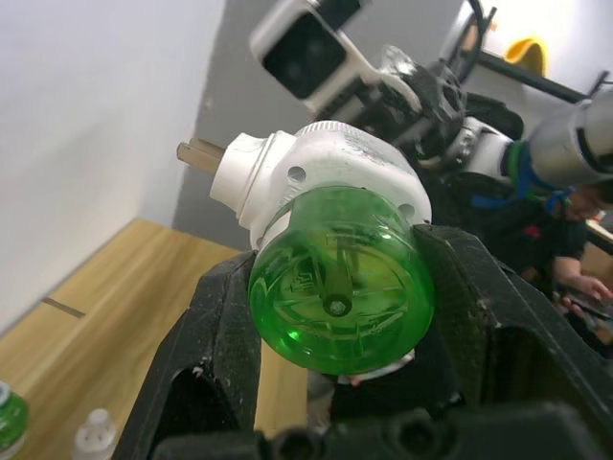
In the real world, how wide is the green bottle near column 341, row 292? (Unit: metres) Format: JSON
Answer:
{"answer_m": 0.041}
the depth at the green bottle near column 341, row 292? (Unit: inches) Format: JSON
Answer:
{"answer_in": 3.4}
